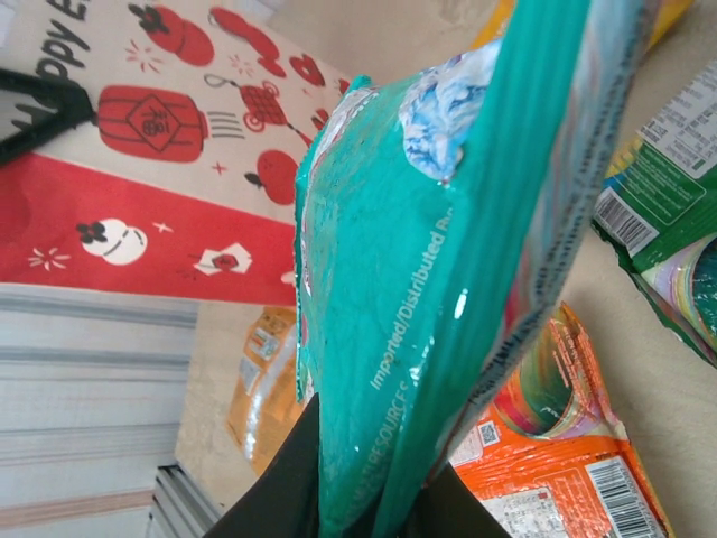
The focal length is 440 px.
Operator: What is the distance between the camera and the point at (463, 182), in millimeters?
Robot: 54 millimeters
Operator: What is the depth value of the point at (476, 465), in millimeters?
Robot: 250 millimeters
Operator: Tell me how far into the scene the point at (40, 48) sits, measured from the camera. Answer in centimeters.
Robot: 22.9 centimeters
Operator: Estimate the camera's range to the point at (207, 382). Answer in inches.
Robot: 25.1 inches
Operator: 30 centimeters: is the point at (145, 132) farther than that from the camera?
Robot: no
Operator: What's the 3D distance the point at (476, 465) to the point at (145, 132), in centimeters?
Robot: 27.1 centimeters
